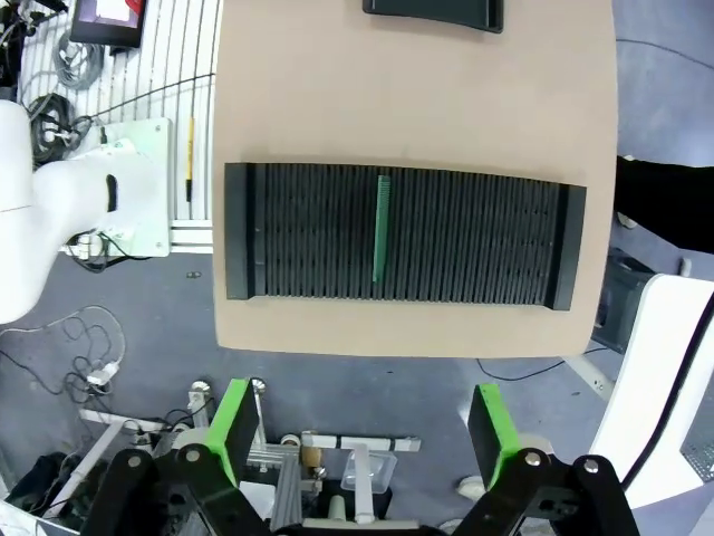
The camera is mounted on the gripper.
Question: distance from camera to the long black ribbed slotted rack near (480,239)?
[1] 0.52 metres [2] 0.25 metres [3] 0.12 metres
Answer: 1

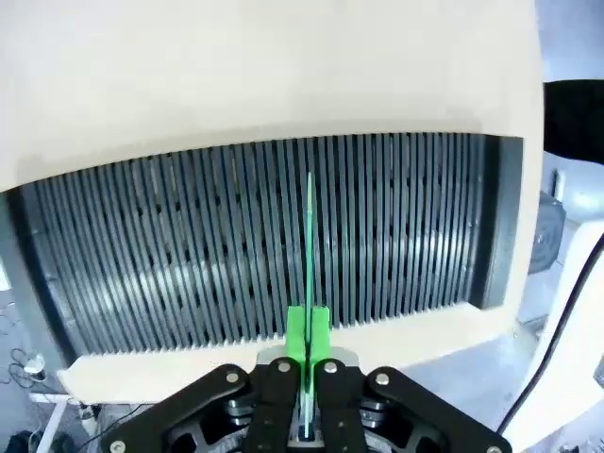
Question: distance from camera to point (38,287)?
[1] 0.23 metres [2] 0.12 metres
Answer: 1

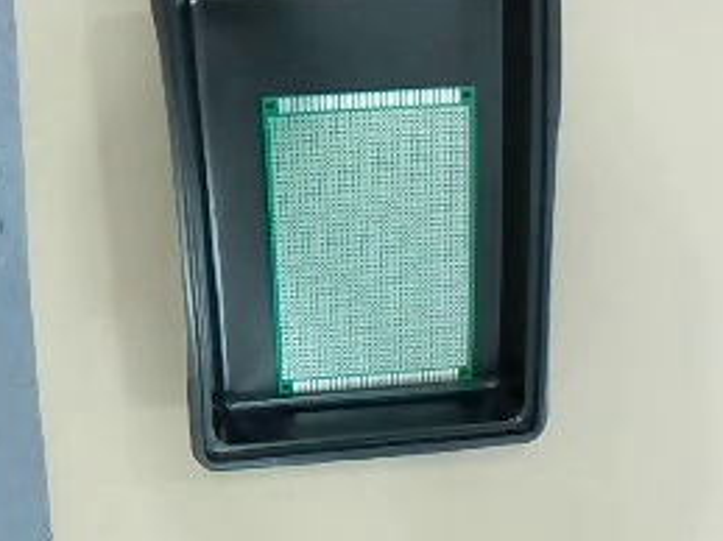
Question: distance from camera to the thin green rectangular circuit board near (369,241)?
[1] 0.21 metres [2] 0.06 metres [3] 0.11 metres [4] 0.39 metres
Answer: 4

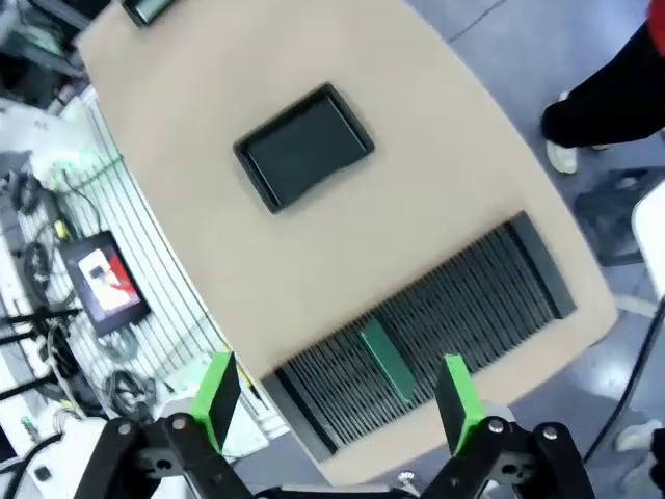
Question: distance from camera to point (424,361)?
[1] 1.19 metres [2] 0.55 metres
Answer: 2

